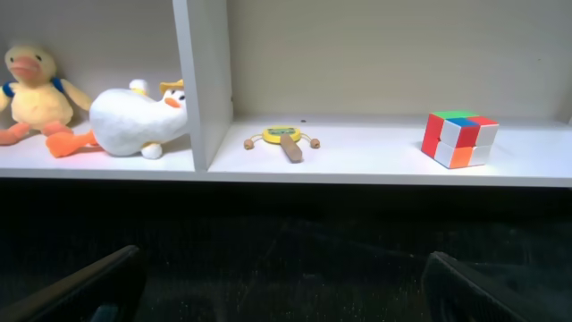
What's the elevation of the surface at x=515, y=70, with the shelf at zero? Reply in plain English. The surface at x=515, y=70 is 7.2 cm above the shelf.
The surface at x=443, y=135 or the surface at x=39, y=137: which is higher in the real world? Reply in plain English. Of the surface at x=443, y=135 and the surface at x=39, y=137, the surface at x=443, y=135 is higher.
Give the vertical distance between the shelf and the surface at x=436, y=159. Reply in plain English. The surface at x=436, y=159 is 0.0 cm above the shelf.
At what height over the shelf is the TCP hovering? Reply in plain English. The tool tip's height over the shelf is 8.9 cm.
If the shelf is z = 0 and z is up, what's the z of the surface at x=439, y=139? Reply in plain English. The surface at x=439, y=139 is 2.7 cm above the shelf.
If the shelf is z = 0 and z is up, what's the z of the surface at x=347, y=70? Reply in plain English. Relative to the shelf, the height of the surface at x=347, y=70 is 6.8 cm.
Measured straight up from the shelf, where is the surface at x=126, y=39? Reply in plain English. Relative to the shelf, the height of the surface at x=126, y=39 is 11.0 cm.
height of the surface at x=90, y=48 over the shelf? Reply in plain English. The surface at x=90, y=48 is 9.8 cm above the shelf.
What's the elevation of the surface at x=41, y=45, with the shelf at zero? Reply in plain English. The surface at x=41, y=45 is 10.0 cm above the shelf.
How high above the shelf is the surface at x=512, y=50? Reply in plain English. Relative to the shelf, the height of the surface at x=512, y=50 is 10.0 cm.
